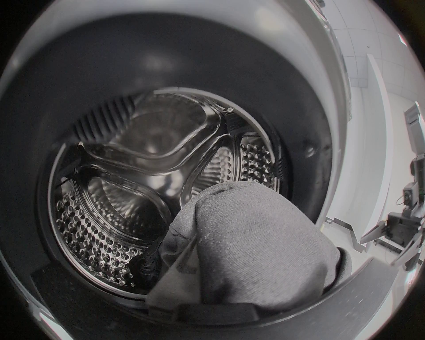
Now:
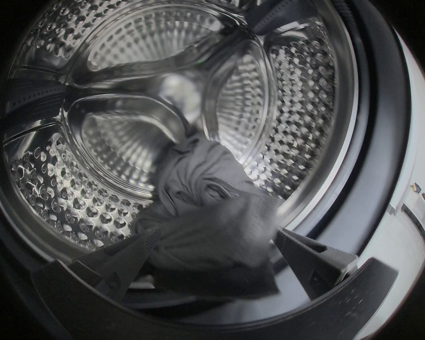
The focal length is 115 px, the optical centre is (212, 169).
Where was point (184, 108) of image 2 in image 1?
[168, 190]
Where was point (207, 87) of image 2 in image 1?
[187, 177]
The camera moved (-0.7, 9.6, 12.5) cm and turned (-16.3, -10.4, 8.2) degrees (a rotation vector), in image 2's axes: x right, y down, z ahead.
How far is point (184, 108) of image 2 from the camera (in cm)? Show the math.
In image 1: (168, 190)
Lens distortion: too large to triangulate
Estimated depth ≈ 20.2 cm
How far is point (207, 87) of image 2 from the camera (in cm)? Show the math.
In image 1: (187, 177)
Lens distortion: too large to triangulate
Estimated depth ≈ 19.4 cm
